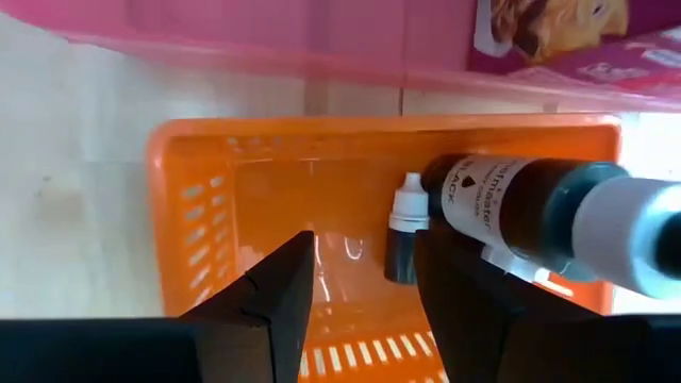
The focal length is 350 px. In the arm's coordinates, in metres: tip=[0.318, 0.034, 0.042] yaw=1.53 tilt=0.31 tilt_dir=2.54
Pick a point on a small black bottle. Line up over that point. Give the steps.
Small black bottle: at (404, 239)
Going straight down, the gripper lands at: (343, 220)
Error right in the image ~ 0.024 m
Error up in the image ~ -0.006 m
Image right, in the arm's axes = (cos(yaw), sin(yaw)) = (cos(1.53), sin(1.53)) = (0.041, 0.999)
Image up, in the arm's axes = (-sin(yaw), cos(yaw)) = (-0.999, 0.041)
Move = error right * image right + error up * image up = 0.024 * (0.041, 0.999) + (-0.006) * (-0.999, 0.041) = (0.007, 0.024) m
New position = tip + move = (0.318, 0.034) + (0.007, 0.024) = (0.325, 0.058) m
Length of the move = sqrt(0.007**2 + 0.024**2) = 0.025 m
Lined up already (within 0.02 m)? 0.025 >= 0.02, so no
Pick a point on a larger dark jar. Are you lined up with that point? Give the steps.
Larger dark jar: at (521, 207)
Going straight down, the gripper lands at: (343, 220)
Error right in the image ~ 0.040 m
Error up in the image ~ 0.015 m
Image right, in the arm's axes = (cos(yaw), sin(yaw)) = (cos(1.53), sin(1.53)) = (0.041, 0.999)
Image up, in the arm's axes = (-sin(yaw), cos(yaw)) = (-0.999, 0.041)
Move = error right * image right + error up * image up = 0.040 * (0.041, 0.999) + 0.015 * (-0.999, 0.041) = (-0.013, 0.041) m
New position = tip + move = (0.318, 0.034) + (-0.013, 0.041) = (0.305, 0.075) m
Length of the move = sqrt((-0.013)**2 + 0.041**2) = 0.043 m
Lined up (within 0.02 m)? 0.043 >= 0.02, so no
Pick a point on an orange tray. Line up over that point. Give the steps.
Orange tray: at (267, 171)
Going straight down, the gripper lands at: (343, 220)
Error right in the image ~ -0.033 m
Error up in the image ~ 0.023 m
Image right, in the arm's axes = (cos(yaw), sin(yaw)) = (cos(1.53), sin(1.53)) = (0.041, 0.999)
Image up, in the arm's axes = (-sin(yaw), cos(yaw)) = (-0.999, 0.041)
Move = error right * image right + error up * image up = -0.033 * (0.041, 0.999) + 0.023 * (-0.999, 0.041) = (-0.024, -0.032) m
New position = tip + move = (0.318, 0.034) + (-0.024, -0.032) = (0.294, 0.002) m
Length of the move = sqrt((-0.024)**2 + (-0.032)**2) = 0.040 m
Lined up already (within 0.02 m)? 0.040 >= 0.02, so no
